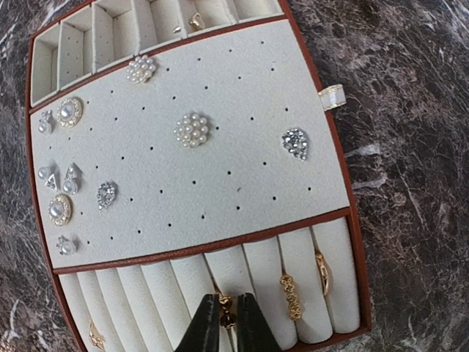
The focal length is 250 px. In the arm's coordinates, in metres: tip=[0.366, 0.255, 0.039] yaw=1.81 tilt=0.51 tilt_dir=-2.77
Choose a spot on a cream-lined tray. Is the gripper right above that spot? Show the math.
Cream-lined tray: pixel (229, 214)
Spot straight below the gripper: (229, 300)
Error right in the picture ≈ 0.000 m
Error up in the picture ≈ 0.037 m
Picture right, in the arm's axes = (cos(yaw), sin(yaw)) = (cos(1.81), sin(1.81)) = (-0.237, 0.972)
Picture up, in the arm's axes = (-sin(yaw), cos(yaw)) = (-0.972, -0.237)
Move = error right × picture right + error up × picture up = 0.000 × (-0.237, 0.972) + 0.037 × (-0.972, -0.237) = (-0.036, -0.009) m
Goal = tip + move = (0.366, 0.255) + (-0.036, -0.009) = (0.330, 0.246) m
Length of the move = √((-0.036)² + (-0.009)²) = 0.037 m
Lined up (within 0.02 m)? 0.037 ≥ 0.02, so no
